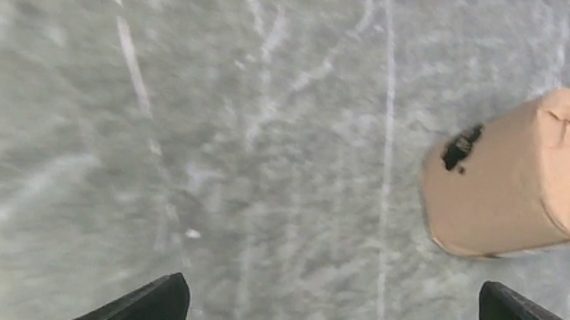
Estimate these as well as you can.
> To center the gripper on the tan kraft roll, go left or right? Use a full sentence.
The side of the gripper that the tan kraft roll is on is the right.
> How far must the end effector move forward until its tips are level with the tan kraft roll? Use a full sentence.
For the fingertips to be even with the tan kraft roll, the arm must advance 151 mm.
